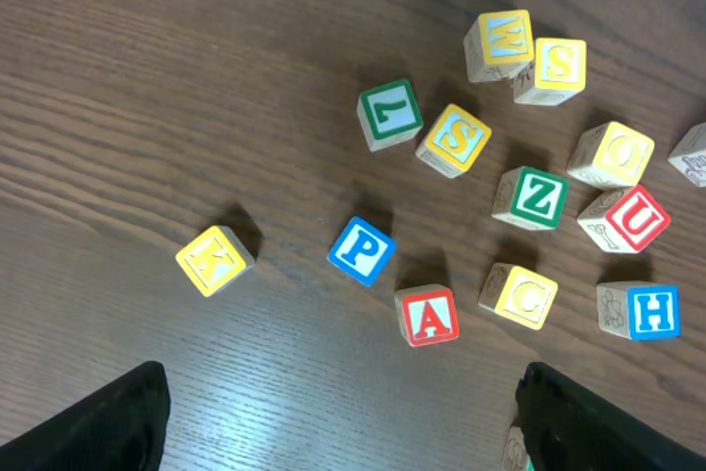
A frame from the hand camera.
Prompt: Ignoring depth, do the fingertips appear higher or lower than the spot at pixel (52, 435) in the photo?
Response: The fingertips are higher in the photo.

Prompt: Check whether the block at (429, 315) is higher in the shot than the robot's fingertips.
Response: Yes.

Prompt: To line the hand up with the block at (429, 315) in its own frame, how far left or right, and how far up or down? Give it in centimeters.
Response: You'd move 5.1 cm right and 7.7 cm down.

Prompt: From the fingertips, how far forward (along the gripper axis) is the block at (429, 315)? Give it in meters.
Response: I'd say 0.130 m.

